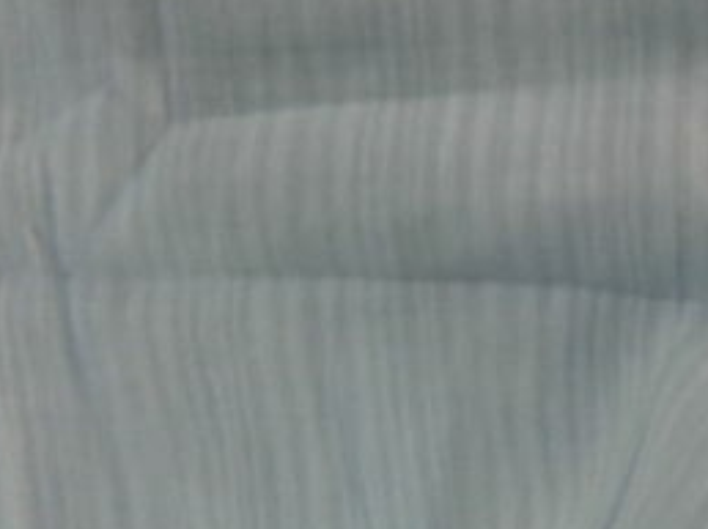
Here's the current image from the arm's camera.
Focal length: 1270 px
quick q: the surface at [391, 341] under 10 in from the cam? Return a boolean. true
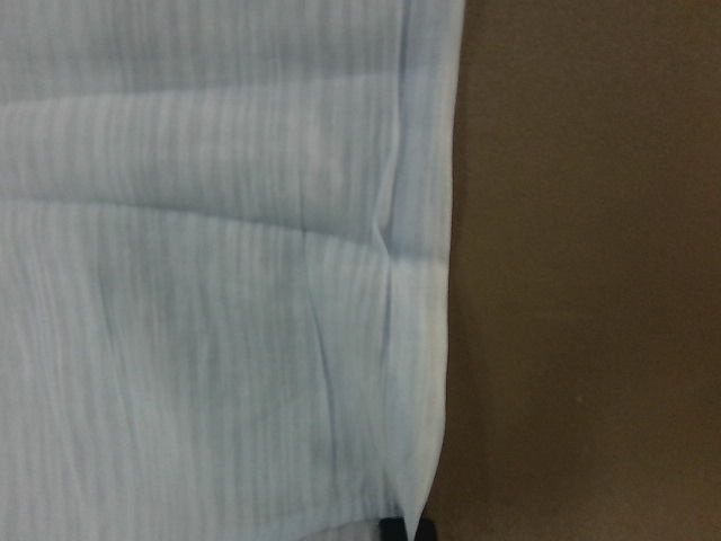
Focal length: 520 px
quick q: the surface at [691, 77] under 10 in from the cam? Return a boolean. true
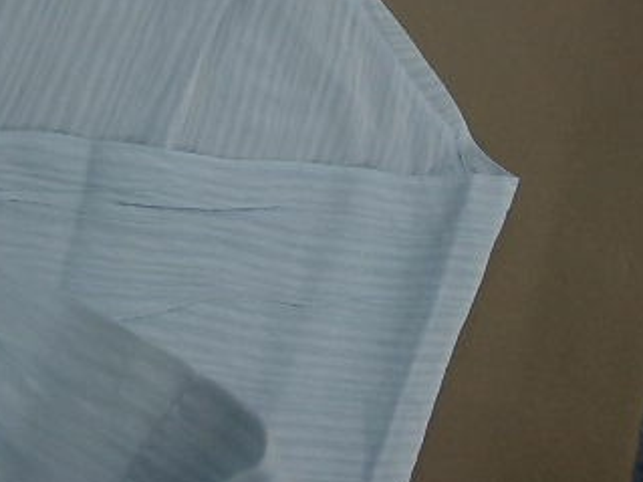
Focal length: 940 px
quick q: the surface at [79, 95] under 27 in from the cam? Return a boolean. true
